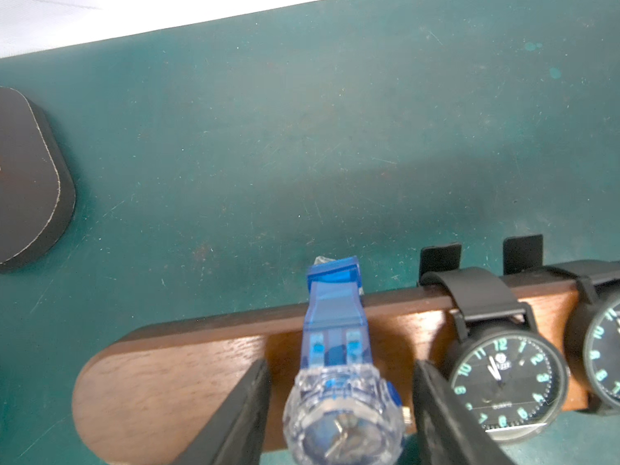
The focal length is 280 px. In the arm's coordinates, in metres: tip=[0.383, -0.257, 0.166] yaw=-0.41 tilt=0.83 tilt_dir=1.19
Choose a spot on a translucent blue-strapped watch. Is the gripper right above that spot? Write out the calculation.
Translucent blue-strapped watch: pixel (344, 426)
Spot straight below the gripper: (341, 377)
Error right in the image ~ 0.001 m
Error up in the image ~ -0.008 m
Image right, in the arm's axes = (cos(yaw), sin(yaw)) = (cos(-0.41), sin(-0.41)) = (0.917, -0.399)
Image up, in the arm's axes = (-sin(yaw), cos(yaw)) = (0.399, 0.917)
Move = error right * image right + error up * image up = 0.001 * (0.917, -0.399) + (-0.008) * (0.399, 0.917) = (-0.002, -0.008) m
Target = tip + move = (0.383, -0.257) + (-0.002, -0.008) = (0.381, -0.265) m
Length of the move = sqrt((-0.002)**2 + (-0.008)**2) = 0.008 m
Lined up (within 0.02 m)? 0.008 < 0.02, so yes
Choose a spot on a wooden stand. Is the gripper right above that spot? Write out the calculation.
Wooden stand: pixel (152, 387)
Spot straight below the gripper: (341, 377)
Error right in the image ~ -0.067 m
Error up in the image ~ -0.004 m
Image right, in the arm's axes = (cos(yaw), sin(yaw)) = (cos(-0.41), sin(-0.41)) = (0.917, -0.399)
Image up, in the arm's axes = (-sin(yaw), cos(yaw)) = (0.399, 0.917)
Move = error right * image right + error up * image up = -0.067 * (0.917, -0.399) + (-0.004) * (0.399, 0.917) = (-0.063, 0.023) m
Target = tip + move = (0.383, -0.257) + (-0.063, 0.023) = (0.320, -0.234) m
Length of the move = sqrt((-0.063)**2 + 0.023**2) = 0.067 m
Lined up (within 0.02 m)? 0.067 >= 0.02, so no
